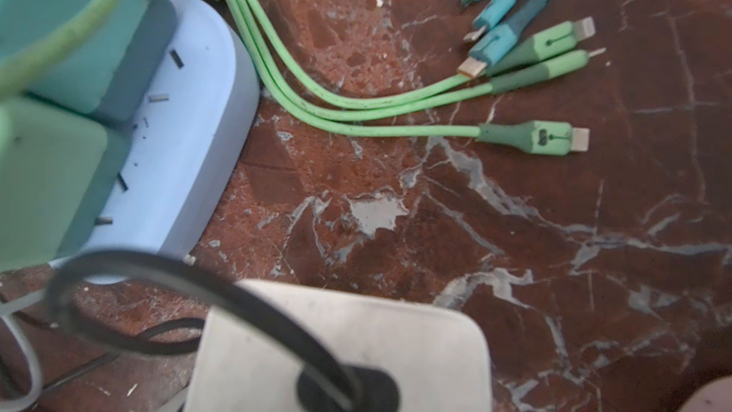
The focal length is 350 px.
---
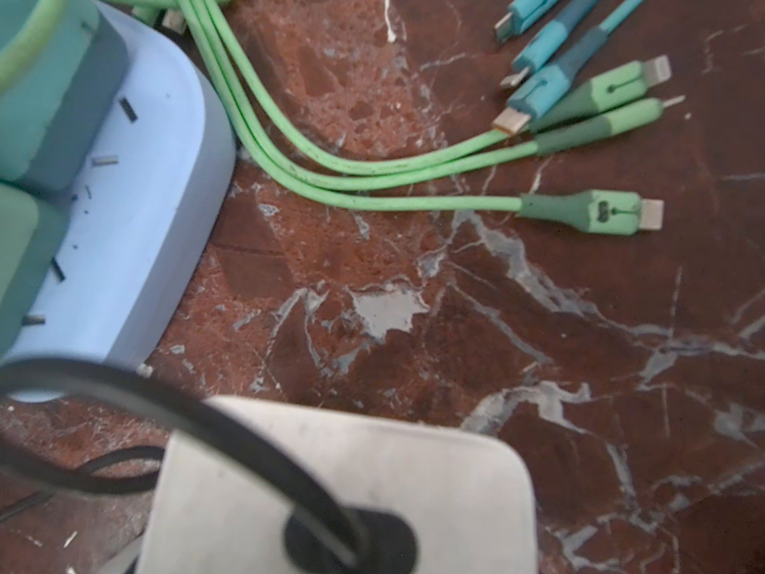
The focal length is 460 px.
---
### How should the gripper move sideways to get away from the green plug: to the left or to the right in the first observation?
Left

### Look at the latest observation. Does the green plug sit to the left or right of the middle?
Right

